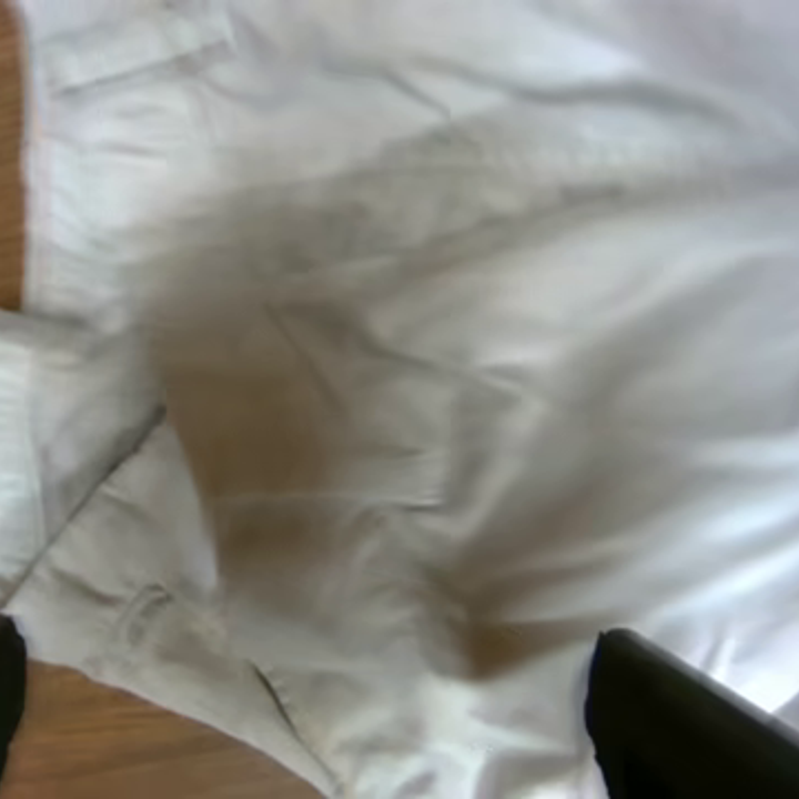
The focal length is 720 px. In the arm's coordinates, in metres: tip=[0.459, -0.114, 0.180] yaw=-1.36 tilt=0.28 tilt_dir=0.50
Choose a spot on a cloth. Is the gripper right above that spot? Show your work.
Cloth: at (542, 267)
Where the gripper would land: (348, 399)
Error right in the picture ≈ 0.068 m
Error up in the picture ≈ 0.051 m
Picture right, in the arm's axes = (cos(yaw), sin(yaw)) = (cos(-1.36), sin(-1.36)) = (0.209, -0.978)
Picture up, in the arm's axes = (-sin(yaw), cos(yaw)) = (0.978, 0.209)
Move = error right × picture right + error up × picture up = 0.068 × (0.209, -0.978) + 0.051 × (0.978, 0.209) = (0.064, -0.056) m
New position = tip + move = (0.459, -0.114) + (0.064, -0.056) = (0.523, -0.170) m
Length of the move = √(0.064² + (-0.056)²) = 0.085 m
Lined up (within 0.02 m)? 0.085 ≥ 0.02, so no
